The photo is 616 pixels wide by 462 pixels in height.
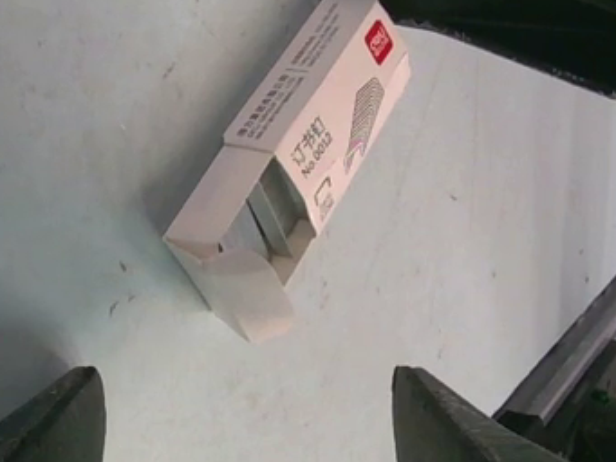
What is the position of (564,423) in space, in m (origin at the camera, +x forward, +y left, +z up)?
(0.452, -0.148, -0.112)

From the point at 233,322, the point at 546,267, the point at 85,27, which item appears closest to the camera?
the point at 85,27

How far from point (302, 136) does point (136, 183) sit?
39 millimetres

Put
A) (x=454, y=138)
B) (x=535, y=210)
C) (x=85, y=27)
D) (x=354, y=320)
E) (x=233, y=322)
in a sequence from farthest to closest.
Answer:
(x=535, y=210)
(x=454, y=138)
(x=354, y=320)
(x=233, y=322)
(x=85, y=27)

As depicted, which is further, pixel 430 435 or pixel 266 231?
pixel 266 231

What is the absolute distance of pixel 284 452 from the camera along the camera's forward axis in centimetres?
21.3

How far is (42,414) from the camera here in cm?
11.1

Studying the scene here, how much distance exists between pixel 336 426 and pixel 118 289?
4.25 inches

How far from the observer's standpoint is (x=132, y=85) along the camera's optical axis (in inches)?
5.97

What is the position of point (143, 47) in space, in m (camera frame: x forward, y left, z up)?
(0.153, 0.033, 0.036)

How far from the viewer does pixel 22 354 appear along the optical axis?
0.13 m

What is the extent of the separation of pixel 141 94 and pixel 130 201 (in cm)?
2.1

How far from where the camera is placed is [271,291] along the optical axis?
6.43 inches

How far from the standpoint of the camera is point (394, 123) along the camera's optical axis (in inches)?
9.79

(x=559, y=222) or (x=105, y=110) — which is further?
(x=559, y=222)

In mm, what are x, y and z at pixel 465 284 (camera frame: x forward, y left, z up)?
(315, -62, -22)

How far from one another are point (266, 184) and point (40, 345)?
5.9 cm

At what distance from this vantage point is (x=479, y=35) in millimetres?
198

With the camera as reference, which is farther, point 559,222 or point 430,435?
point 559,222

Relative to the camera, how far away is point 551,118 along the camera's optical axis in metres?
0.39

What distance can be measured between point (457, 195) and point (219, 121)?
5.68 inches

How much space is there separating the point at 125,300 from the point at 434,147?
151 millimetres

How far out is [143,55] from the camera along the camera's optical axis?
15.4 cm
